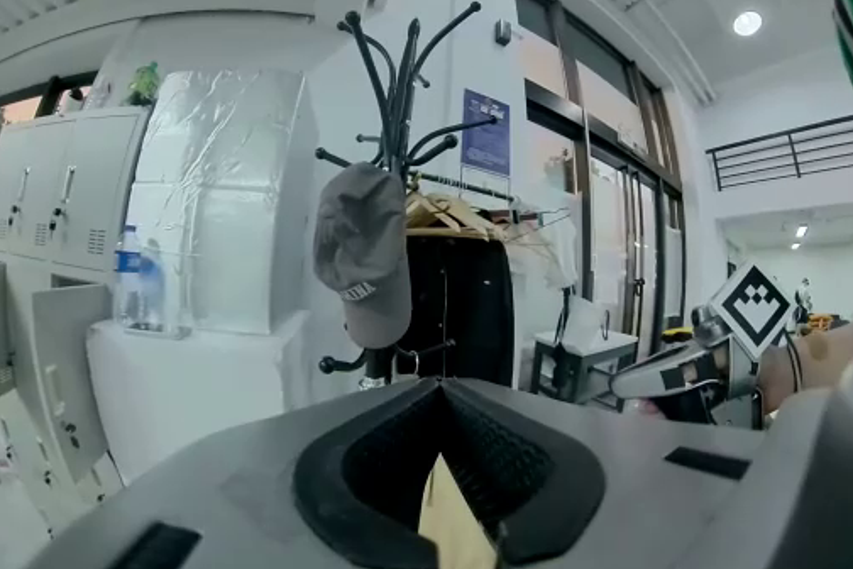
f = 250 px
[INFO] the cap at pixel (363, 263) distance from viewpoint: 33.3 centimeters
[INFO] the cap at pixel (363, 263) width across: 12.4 centimeters
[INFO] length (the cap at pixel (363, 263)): 27.4 centimeters
